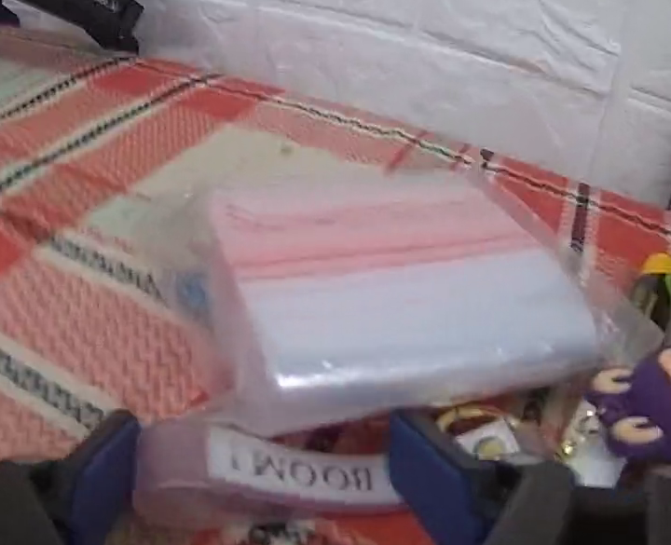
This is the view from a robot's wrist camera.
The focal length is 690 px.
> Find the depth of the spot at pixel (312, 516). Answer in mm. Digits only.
144
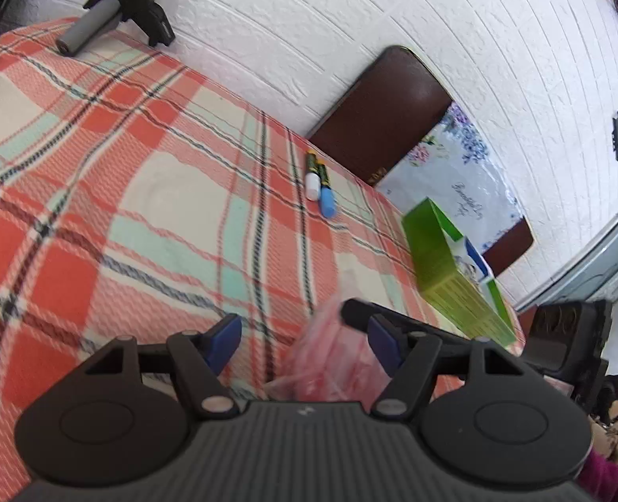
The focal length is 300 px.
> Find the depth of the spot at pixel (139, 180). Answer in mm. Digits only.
181
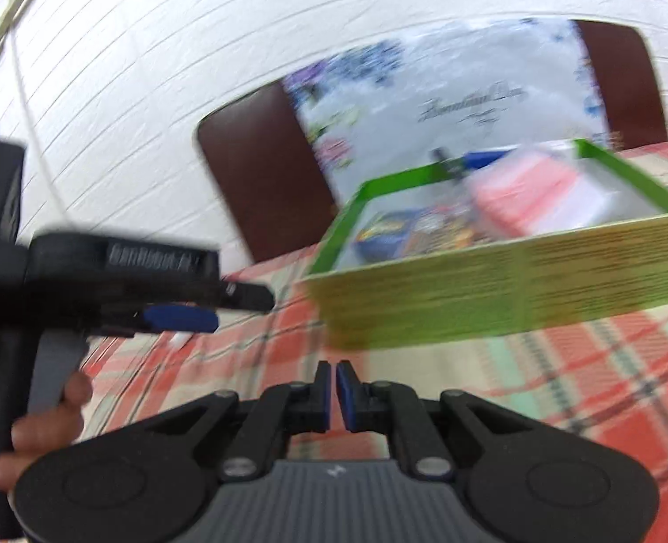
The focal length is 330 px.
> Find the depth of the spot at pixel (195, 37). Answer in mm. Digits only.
391
